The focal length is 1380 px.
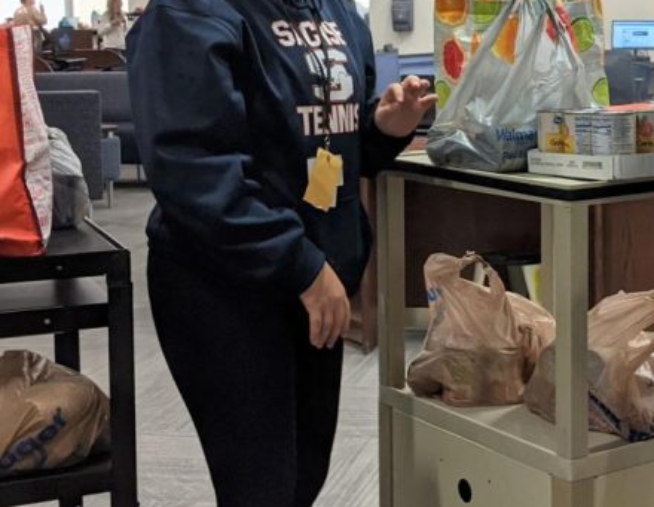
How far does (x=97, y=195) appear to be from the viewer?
7315 millimetres

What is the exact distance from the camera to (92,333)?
16.1 ft

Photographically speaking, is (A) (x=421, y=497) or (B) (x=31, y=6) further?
(B) (x=31, y=6)

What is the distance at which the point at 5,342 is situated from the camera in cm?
472

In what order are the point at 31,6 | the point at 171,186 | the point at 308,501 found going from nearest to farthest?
the point at 171,186
the point at 308,501
the point at 31,6

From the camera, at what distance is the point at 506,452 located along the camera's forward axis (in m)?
1.89

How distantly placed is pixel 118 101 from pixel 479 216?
5.86m

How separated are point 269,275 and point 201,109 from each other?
23 cm

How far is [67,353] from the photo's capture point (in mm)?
2407

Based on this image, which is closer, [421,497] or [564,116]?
[564,116]

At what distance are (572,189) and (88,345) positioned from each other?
324 cm

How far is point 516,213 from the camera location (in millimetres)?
2972

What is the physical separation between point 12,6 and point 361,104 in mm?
22169

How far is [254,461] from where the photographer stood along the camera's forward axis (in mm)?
1895

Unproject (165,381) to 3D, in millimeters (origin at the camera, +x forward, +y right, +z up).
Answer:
(4216, -485, -385)

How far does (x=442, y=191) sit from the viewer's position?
299 cm

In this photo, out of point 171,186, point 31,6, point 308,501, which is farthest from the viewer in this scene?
point 31,6

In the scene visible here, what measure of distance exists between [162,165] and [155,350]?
291cm

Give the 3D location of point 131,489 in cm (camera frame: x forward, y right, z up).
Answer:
(190, -26, -32)

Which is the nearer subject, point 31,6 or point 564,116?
point 564,116

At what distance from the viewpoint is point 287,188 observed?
1855 mm

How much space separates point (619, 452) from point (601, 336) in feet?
0.57

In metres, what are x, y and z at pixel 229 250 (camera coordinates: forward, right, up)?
(1.74, -0.12, 0.00)
